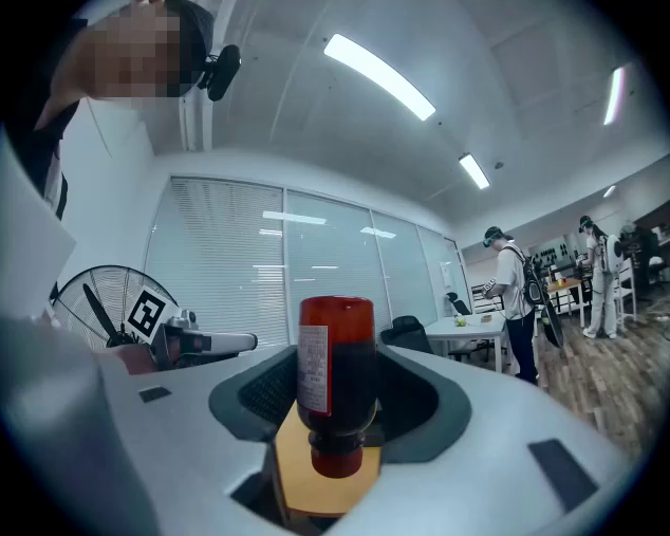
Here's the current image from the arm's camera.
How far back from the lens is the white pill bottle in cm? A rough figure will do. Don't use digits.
Not visible.
Is the spot at pixel 452,318 more remote from the camera than the bottle?
Yes.
